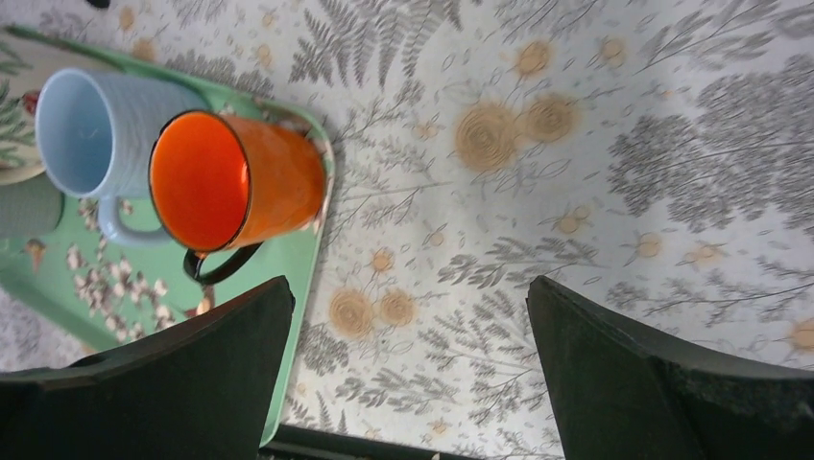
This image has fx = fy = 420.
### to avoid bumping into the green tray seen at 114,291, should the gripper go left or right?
right

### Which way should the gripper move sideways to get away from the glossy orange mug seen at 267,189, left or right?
right

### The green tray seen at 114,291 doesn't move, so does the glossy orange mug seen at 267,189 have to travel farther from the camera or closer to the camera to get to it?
farther

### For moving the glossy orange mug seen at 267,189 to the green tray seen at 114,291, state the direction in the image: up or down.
down

